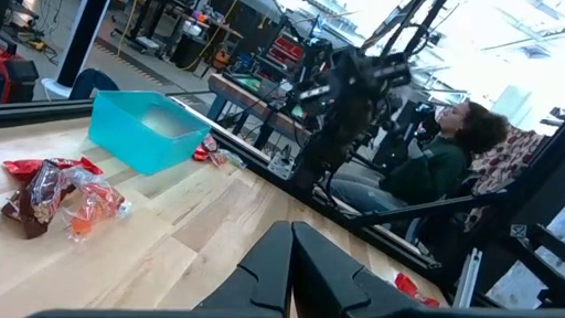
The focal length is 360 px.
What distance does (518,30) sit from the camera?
4365 mm

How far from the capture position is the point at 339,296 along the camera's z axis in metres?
0.06

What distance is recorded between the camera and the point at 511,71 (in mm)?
4465

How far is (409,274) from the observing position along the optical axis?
73.2 centimetres

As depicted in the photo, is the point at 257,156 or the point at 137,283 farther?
the point at 257,156

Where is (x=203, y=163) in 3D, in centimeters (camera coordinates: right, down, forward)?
(-14.3, 0.9, 63.9)

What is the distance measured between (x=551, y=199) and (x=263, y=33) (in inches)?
134.90

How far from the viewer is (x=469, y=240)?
2.431 ft

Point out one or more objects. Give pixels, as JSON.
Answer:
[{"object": "person", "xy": [447, 152]}]

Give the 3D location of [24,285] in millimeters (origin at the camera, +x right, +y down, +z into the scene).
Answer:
(-188, 92, 244)

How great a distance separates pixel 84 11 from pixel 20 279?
9.638 ft

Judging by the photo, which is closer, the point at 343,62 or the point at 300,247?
the point at 300,247

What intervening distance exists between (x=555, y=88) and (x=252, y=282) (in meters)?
5.41

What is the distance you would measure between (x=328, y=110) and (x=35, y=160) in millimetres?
450

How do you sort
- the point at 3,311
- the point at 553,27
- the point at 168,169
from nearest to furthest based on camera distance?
the point at 3,311 < the point at 168,169 < the point at 553,27

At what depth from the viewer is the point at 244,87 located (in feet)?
6.21

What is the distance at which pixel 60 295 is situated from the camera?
253 millimetres

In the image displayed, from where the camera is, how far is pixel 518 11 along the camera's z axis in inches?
170.30
